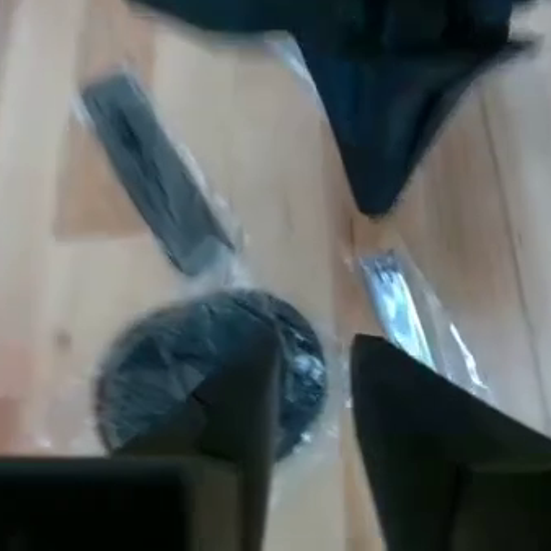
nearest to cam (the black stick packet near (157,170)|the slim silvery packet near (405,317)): slim silvery packet
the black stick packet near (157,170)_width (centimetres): 3.3
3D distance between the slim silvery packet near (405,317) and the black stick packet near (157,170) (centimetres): 13.6
